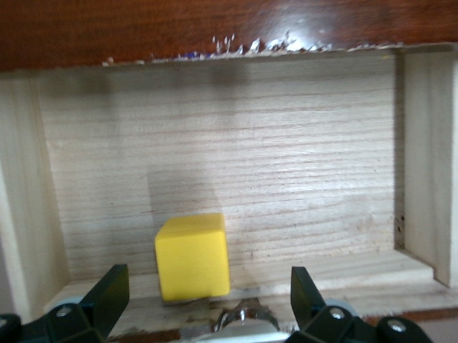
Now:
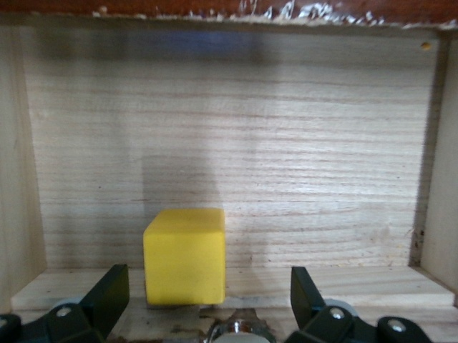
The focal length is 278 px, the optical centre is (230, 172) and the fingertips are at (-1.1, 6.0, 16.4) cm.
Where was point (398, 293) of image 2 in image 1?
[383, 272]
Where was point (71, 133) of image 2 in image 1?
[84, 158]
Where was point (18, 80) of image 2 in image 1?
[36, 117]
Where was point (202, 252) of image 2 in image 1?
[207, 251]
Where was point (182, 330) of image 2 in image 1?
[195, 319]
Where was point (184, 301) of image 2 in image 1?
[195, 296]
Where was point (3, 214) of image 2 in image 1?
[33, 234]
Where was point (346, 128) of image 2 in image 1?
[324, 132]
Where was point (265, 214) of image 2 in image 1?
[260, 214]
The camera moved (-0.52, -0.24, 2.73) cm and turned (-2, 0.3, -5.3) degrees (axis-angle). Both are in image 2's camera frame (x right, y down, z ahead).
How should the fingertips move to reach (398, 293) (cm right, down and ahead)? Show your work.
In image 1: (383, 272)
Lens distortion: small
Without the rotation = (383, 272) rotated by (2, -0.3, 5.3) degrees = (370, 274)
Parallax in x = 370 − 398 = -28 px
Pixels from centre = 370 − 230 = 140 px
Depth = (focal length × move right − pixels from centre × move ahead) / parallax = (278 × (-0.52) − 140 × 2.73) / (-28) = (-144.56 − 382.2) / (-28) = -526.76 / (-28) = 18.8 cm
Right of the camera ≈ 11.5 cm
Down from the camera ≈ 8.3 cm
From the fingertips = (right, down, depth) − fingertips = (11.5, 8.3, 18.8) − (-1.1, 6.0, 16.4) = (12.6, 2.3, 2.4) cm
Is that point where the fingertips would close? no
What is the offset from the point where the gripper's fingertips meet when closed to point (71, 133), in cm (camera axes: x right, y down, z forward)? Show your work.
In image 1: (84, 158)
Lens distortion: small
Without the rotation = (84, 158) rotated by (2, -0.3, 5.3) degrees = (84, 135)
Parallax in x = 84 − 71 = 13 px
Pixels from centre = 84 − 230 = -146 px
Depth = (focal length × move right − pixels from centre × move ahead) / parallax = (278 × (-0.52) − (-146) × 2.73) / 13 = (-144.56 − (-398.58)) / 13 = 254.02 / 13 = 19.5 cm
Right of the camera ≈ -11.3 cm
Down from the camera ≈ -2.8 cm
From the fingertips = (right, down, depth) − fingertips = (-11.3, -2.8, 19.5) − (-1.1, 6.0, 16.4) = (-10.2, -8.8, 3.1) cm
Is that point where the fingertips would close? no
